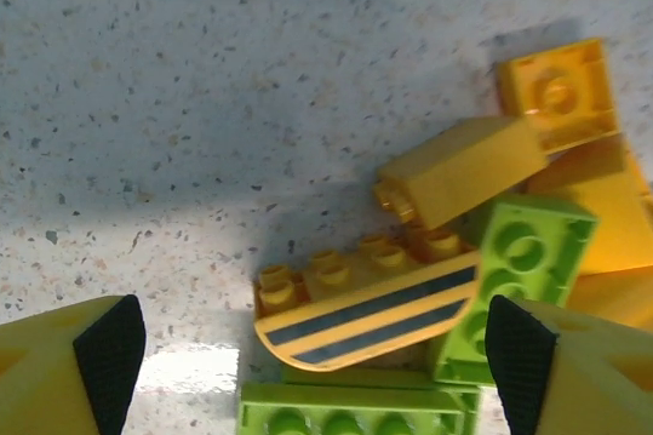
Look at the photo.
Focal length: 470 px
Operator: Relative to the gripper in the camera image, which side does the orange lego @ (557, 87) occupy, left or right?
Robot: right
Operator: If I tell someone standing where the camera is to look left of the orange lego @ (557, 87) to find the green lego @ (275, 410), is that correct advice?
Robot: yes
